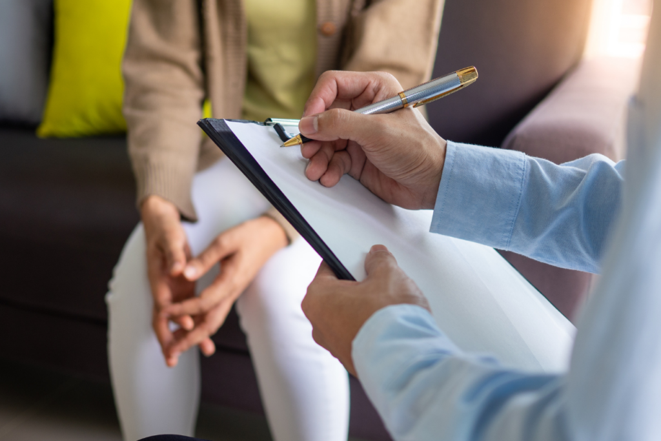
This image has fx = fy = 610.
Measured from the camera, the clipboard at (422, 253) is 40 cm away.
Measured from the camera, the light blue shirt sleeve at (529, 203) is 44 cm away.
Measured from the camera, pixel (432, 151) is 43 cm away.
Measured from the camera, pixel (654, 317) is 22 cm away.
Measured from the camera, the buttoned cuff at (479, 194) is 44 cm away.
